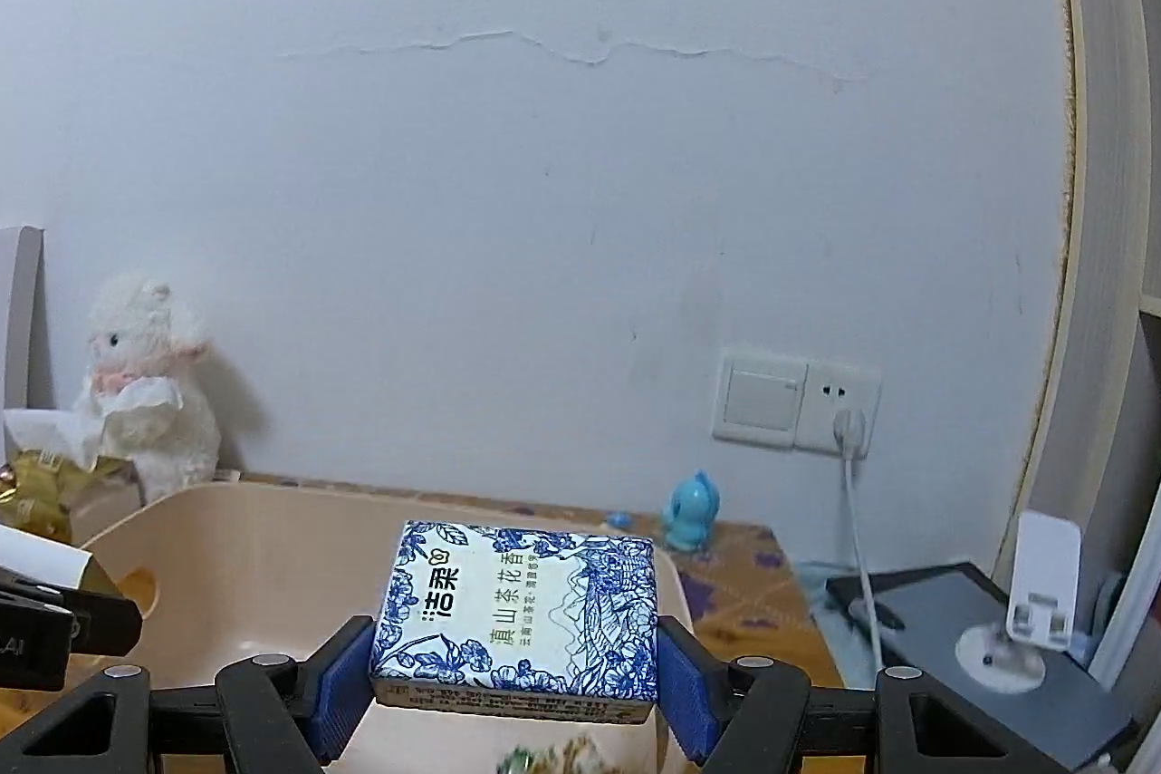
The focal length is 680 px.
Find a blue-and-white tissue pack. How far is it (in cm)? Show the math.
Location: (492, 622)
Edge pixels: (382, 612), (656, 632)
Span in the image = sqrt((656 - 382)^2 + (632 - 612)^2) = 275 px
Real span: about 5.6 cm
Distance = focal length * real span / span in the image = 680 * 5.6 / 275 = 13.8 cm
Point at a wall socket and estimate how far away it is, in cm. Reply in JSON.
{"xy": [834, 389], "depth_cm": 62.0}
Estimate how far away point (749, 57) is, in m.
0.52
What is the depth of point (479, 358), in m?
0.65
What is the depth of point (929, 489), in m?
0.65
